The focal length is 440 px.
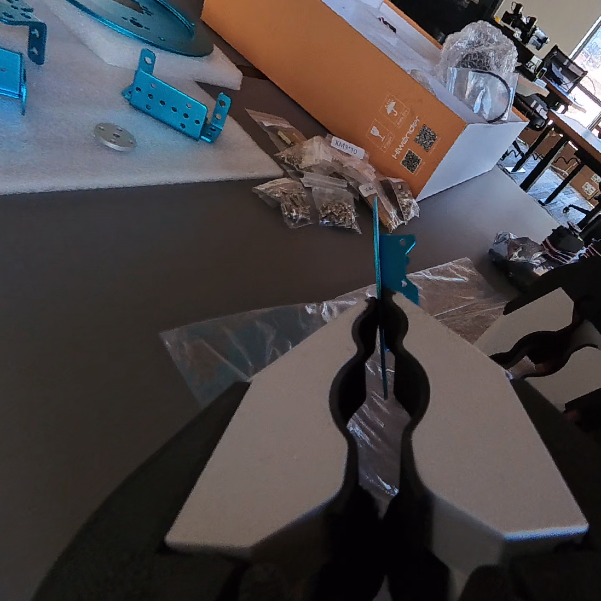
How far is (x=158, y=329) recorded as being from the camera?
0.207m

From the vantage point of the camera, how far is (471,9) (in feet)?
6.422

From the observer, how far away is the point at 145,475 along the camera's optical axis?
0.078 meters

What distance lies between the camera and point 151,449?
0.168 m

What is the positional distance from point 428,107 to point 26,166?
0.974ft

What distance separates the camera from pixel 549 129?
366.6cm

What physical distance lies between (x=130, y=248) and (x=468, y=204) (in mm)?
400

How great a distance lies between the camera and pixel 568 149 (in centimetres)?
437.0

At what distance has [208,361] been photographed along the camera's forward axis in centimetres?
20.4

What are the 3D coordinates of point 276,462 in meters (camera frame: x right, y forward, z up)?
(-0.003, 0.077, -0.028)

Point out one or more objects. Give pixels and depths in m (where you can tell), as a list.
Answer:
- blue round plate (377,246): 0.144 m
- blue ring (111,1)

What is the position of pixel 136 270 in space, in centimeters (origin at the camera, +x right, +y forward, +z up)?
(-7.2, 22.5, 1.2)

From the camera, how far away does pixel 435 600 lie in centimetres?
15.6
